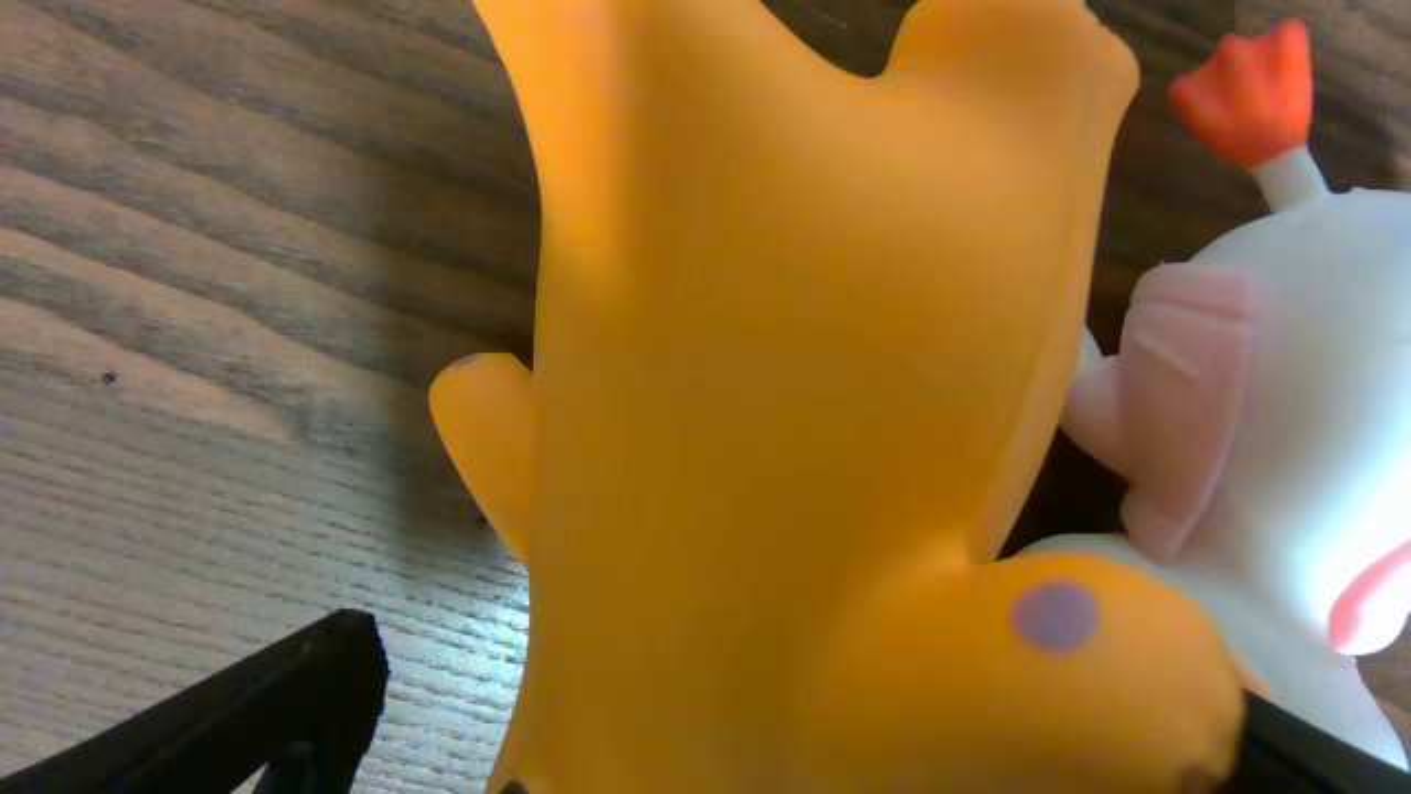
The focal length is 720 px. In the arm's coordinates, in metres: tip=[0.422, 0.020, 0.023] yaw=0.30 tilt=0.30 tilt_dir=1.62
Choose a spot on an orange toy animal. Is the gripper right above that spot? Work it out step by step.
Orange toy animal: pixel (752, 464)
Where the gripper would land: (703, 652)
Error right in the image ≈ 0.003 m
Error up in the image ≈ 0.029 m
Image right, in the arm's axes = (cos(yaw), sin(yaw)) = (cos(0.30), sin(0.30)) = (0.955, 0.296)
Image up, in the arm's axes = (-sin(yaw), cos(yaw)) = (-0.296, 0.955)
Move = error right · image right + error up · image up = 0.003 · (0.955, 0.296) + 0.029 · (-0.296, 0.955) = (-0.006, 0.029) m
Goal = tip + move = (0.422, 0.020) + (-0.006, 0.029) = (0.416, 0.049) m
Length of the move = √((-0.006)² + 0.029²) = 0.030 m
Lined up (within 0.02 m)? 0.030 ≥ 0.02, so no
